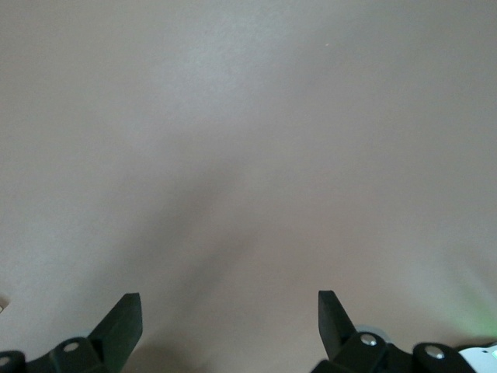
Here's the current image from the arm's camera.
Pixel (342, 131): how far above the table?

It's 0.000 m up.

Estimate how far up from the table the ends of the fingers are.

I'd estimate 0.252 m.

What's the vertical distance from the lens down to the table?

The camera is at 0.398 m.

